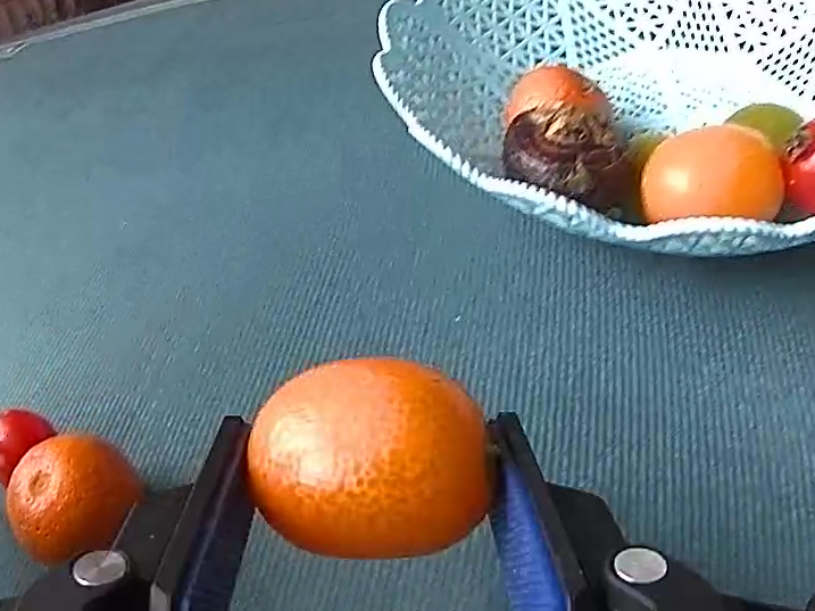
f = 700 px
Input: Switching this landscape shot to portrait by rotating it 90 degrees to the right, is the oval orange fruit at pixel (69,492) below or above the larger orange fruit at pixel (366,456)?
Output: Above.
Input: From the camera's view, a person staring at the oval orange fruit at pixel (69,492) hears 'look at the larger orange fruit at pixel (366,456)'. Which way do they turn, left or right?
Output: Right.
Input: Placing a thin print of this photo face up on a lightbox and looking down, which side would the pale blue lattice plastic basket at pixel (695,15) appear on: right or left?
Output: Right.
